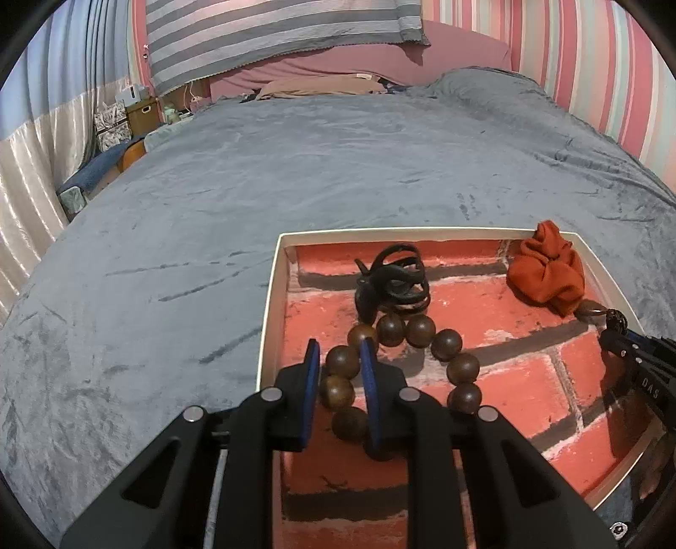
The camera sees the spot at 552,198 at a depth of 32.9 cm.
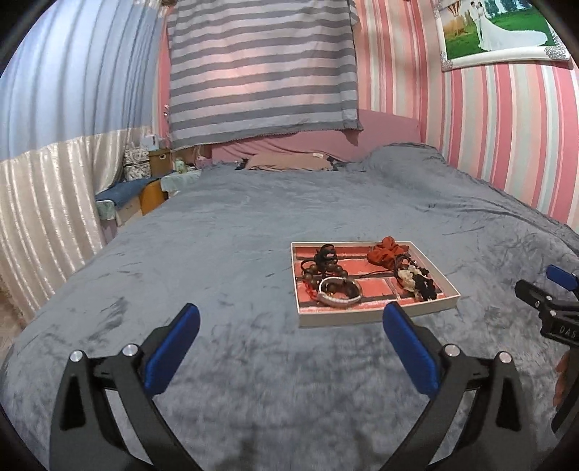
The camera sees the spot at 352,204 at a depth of 91.4 cm.
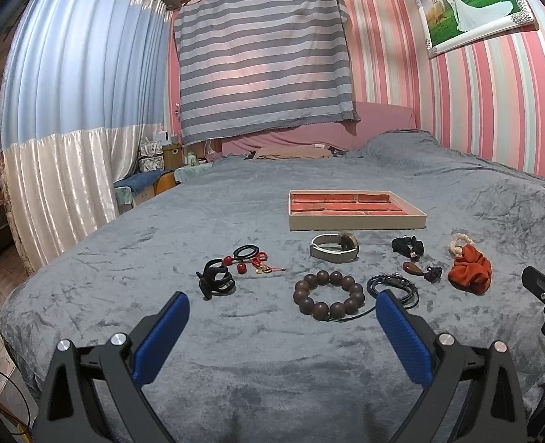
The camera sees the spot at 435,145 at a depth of 142.2 cm.
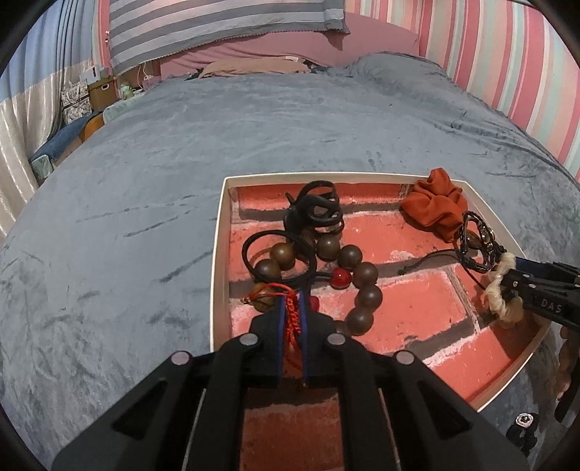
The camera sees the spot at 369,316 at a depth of 13.3 cm.
